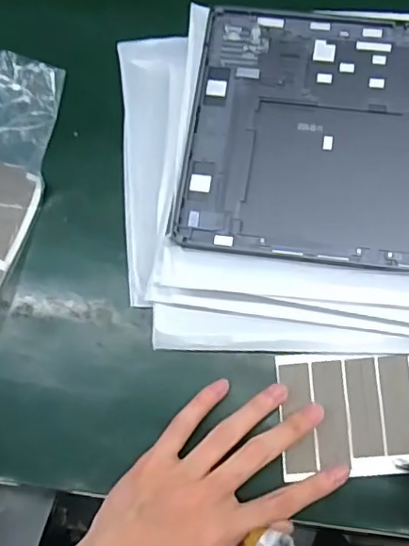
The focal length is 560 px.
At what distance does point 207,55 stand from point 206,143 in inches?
2.45

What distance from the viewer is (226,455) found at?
1.111 ft

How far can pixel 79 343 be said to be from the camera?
1.311ft

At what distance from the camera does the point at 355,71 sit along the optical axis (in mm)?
371

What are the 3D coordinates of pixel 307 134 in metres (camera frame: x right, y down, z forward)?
(0.069, -0.090, 0.367)

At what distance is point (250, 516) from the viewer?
32.3 centimetres

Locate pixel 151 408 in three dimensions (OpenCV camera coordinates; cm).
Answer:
(-3.4, 9.2, 38.5)

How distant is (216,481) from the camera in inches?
12.89

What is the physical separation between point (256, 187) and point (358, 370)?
10.87 inches

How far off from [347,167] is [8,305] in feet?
0.827

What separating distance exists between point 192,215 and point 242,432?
140 mm

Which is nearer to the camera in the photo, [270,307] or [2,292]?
[270,307]

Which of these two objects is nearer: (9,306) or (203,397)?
(203,397)

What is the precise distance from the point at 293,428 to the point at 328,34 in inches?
10.26

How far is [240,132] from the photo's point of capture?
14.81 inches

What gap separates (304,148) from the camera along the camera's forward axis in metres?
0.366

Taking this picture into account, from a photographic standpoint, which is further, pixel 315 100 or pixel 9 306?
pixel 9 306

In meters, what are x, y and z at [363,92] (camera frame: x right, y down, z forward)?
(0.106, -0.118, 0.366)

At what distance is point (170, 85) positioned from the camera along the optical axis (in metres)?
0.410

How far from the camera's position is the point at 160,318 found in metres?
0.382

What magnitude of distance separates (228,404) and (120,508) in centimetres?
8.9
